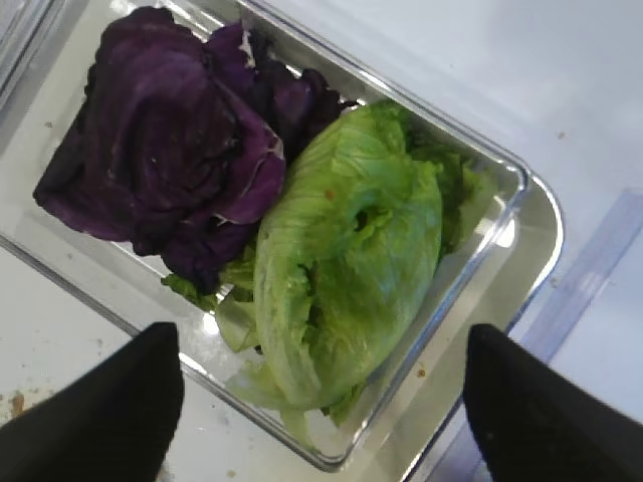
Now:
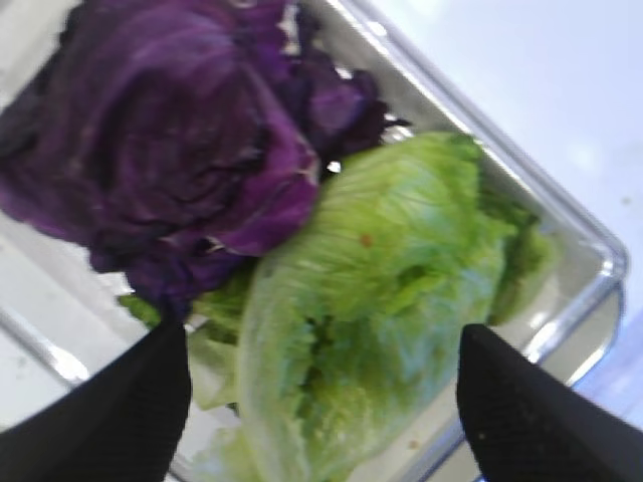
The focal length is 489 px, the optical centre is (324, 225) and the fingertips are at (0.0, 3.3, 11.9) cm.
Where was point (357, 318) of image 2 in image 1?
[335, 257]
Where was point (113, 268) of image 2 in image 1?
[153, 252]
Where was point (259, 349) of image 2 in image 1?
[268, 295]
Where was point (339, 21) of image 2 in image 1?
[284, 35]
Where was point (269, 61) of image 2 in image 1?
[238, 75]
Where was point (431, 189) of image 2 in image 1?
[371, 146]
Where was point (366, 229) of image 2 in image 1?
[327, 186]
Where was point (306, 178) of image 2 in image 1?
[275, 154]
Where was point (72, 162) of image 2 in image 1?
[109, 174]
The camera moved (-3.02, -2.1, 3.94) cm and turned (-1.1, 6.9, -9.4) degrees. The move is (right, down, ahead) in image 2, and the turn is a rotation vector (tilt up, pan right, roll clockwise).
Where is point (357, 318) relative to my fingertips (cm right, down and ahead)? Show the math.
Match in image 1: (335, 257)
Lens distortion: small
Corrected for the turn = (335, 257) rotated by (1.1, -6.9, 9.4) degrees = (272, 244)
Disparity in x = 272 - 357 = -85 px
Pixels from centre = 272 - 324 = -52 px
Depth = (focal length · move right - pixels from centre · move ahead) / disparity = (489 · (-3.02) - (-52) · 3.94) / (-85) = (-1476.78 - (-204.88)) / (-85) = -1271.9 / (-85) = 15.0 cm
Right of the camera = (x - centre x) · depth / focal length = (357 - 324) · 15.0 / 489 = 1.0 cm
Down from the camera = (y - centre y) · depth / focal length = (318 - 225) · 15.0 / 489 = 2.9 cm
Offset = (right, down, depth) - fingertips = (1.0, 2.9, 15.0) - (0.0, 3.3, 11.9) = (1.0, -0.4, 3.1) cm
Between the fingers? no
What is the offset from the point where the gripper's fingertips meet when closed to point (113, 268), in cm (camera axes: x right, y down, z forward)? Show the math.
Match in image 1: (153, 252)
Lens distortion: small
Corrected for the turn = (153, 252) rotated by (1.1, -6.9, 9.4) degrees = (82, 209)
Disparity in y = 209 - 268 = -59 px
Pixels from centre = 209 - 225 = -16 px
Depth = (focal length · move down - pixels from centre · move ahead) / disparity = (489 · (-2.1) - (-16) · 3.94) / (-59) = (-1026.9 - (-63.04)) / (-59) = -963.86 / (-59) = 16.3 cm
Right of the camera = (x - centre x) · depth / focal length = (113 - 324) · 16.3 / 489 = -7.0 cm
Down from the camera = (y - centre y) · depth / focal length = (268 - 225) · 16.3 / 489 = 1.4 cm
Offset = (right, down, depth) - fingertips = (-7.0, 1.4, 16.3) - (0.0, 3.3, 11.9) = (-7.0, -1.9, 4.4) cm
Between the fingers? no
